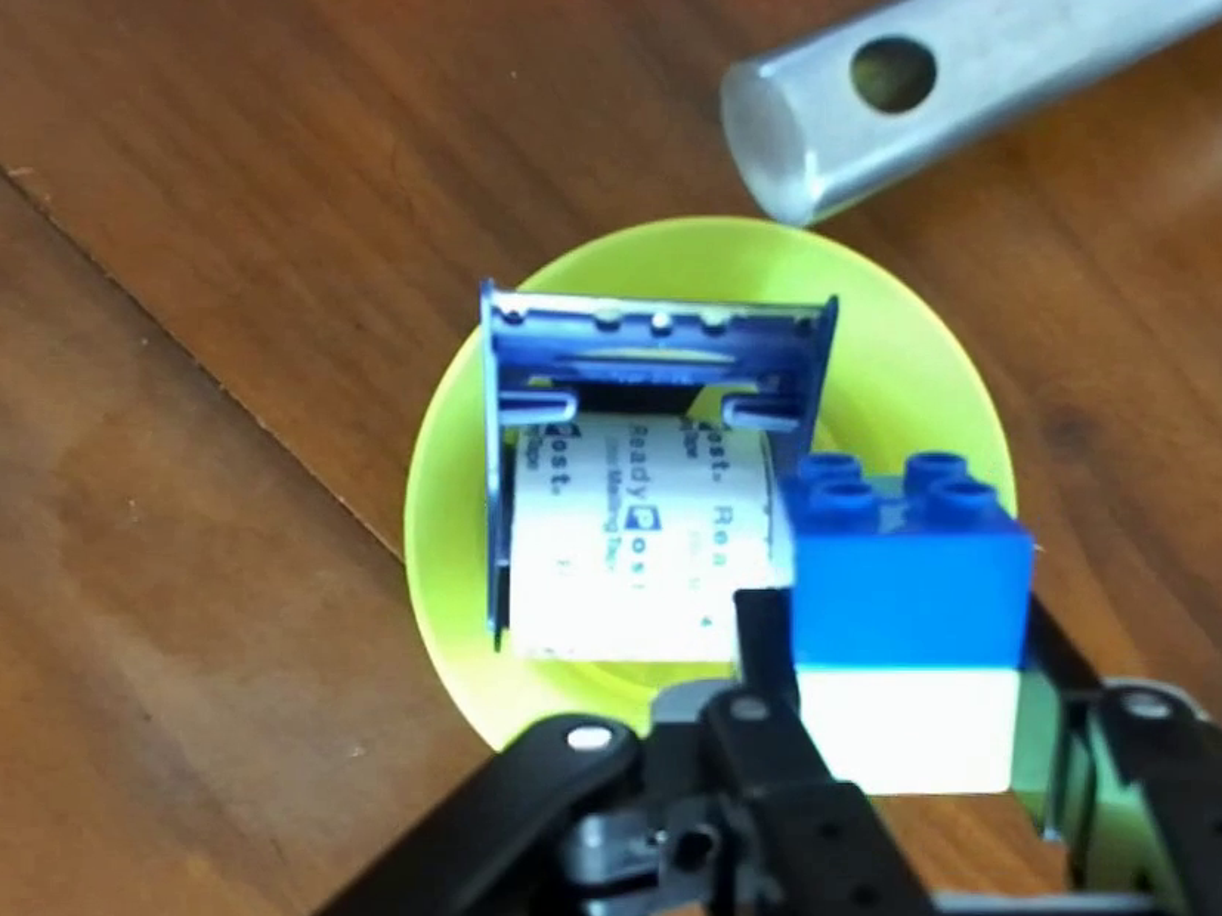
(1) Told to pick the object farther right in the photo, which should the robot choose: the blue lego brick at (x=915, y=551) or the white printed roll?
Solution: the blue lego brick
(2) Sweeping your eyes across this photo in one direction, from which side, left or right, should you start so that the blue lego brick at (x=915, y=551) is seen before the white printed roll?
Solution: right
